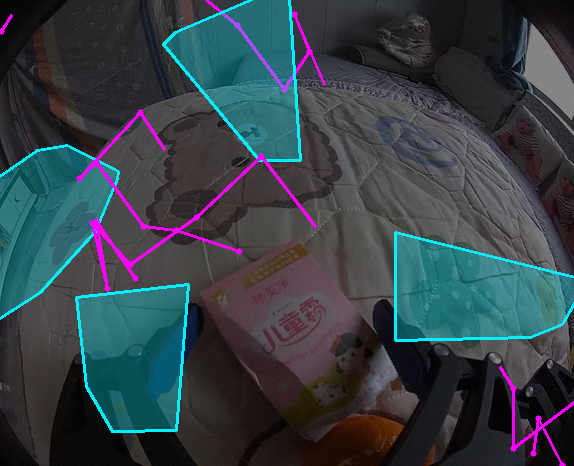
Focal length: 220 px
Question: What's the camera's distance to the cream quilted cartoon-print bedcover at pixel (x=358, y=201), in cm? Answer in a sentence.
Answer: The z-distance from the camera to the cream quilted cartoon-print bedcover at pixel (x=358, y=201) is 16.8 centimetres.

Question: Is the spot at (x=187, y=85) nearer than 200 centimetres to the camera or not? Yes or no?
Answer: yes

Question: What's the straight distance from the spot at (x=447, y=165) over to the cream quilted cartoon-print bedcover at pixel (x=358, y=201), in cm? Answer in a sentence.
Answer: distance from the spot at (x=447, y=165) to the cream quilted cartoon-print bedcover at pixel (x=358, y=201) is roughly 15.1 centimetres

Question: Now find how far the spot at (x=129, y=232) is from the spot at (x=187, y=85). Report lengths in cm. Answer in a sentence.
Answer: The real-world distance between the spot at (x=187, y=85) and the spot at (x=129, y=232) is approximately 122.8 centimetres.

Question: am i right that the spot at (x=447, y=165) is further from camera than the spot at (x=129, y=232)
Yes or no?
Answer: yes

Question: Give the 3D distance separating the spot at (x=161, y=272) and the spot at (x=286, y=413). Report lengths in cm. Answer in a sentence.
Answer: The 3D distance between the spot at (x=161, y=272) and the spot at (x=286, y=413) comes to 11.6 centimetres.

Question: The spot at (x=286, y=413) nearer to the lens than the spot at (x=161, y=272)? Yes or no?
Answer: yes

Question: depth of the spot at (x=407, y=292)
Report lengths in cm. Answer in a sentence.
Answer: By my estimate, the spot at (x=407, y=292) is 12.9 centimetres from the camera.

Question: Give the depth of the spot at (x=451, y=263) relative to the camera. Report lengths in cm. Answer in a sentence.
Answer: The distance from the camera to the spot at (x=451, y=263) comes out to 13.9 centimetres.

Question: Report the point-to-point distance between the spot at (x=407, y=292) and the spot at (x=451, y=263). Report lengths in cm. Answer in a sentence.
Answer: Measured point to point, the spot at (x=407, y=292) and the spot at (x=451, y=263) are 5.4 centimetres apart.

